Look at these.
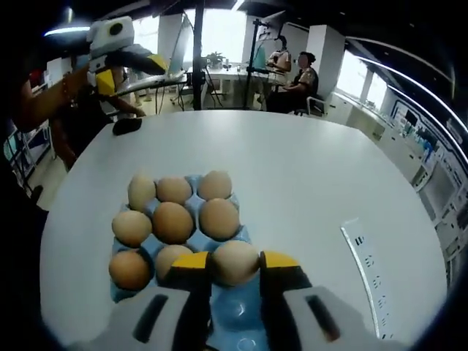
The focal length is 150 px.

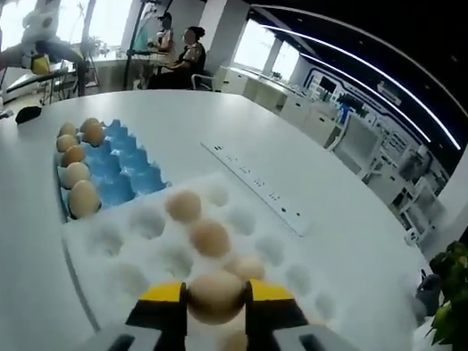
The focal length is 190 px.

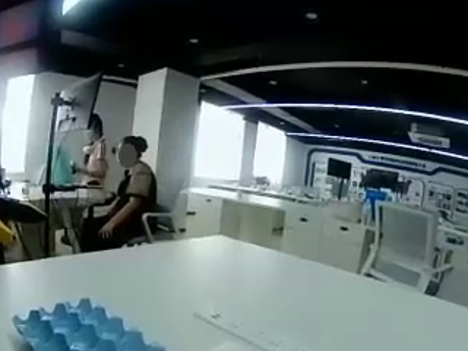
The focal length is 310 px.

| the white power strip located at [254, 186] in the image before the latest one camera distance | 35.8 cm |
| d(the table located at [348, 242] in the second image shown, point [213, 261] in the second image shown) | 31.6 cm |
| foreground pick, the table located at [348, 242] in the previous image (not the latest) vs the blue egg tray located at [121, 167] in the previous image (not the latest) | the blue egg tray |
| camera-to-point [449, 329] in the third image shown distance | 51.8 cm |
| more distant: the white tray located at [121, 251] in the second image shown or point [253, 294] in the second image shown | the white tray located at [121, 251] in the second image shown |
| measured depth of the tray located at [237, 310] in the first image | 9.8 cm |
